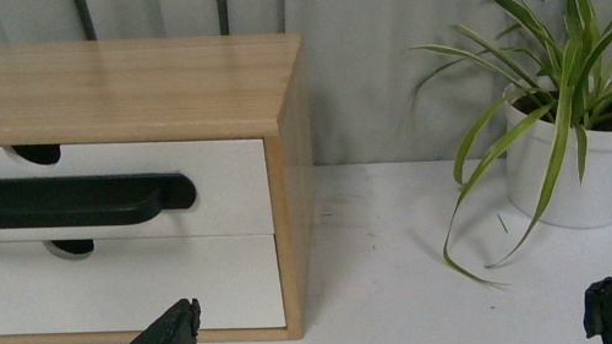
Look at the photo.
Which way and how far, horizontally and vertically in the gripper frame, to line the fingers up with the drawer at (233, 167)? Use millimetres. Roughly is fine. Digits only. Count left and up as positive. (80, -86)
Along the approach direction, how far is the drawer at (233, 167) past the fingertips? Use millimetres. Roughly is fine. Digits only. 227
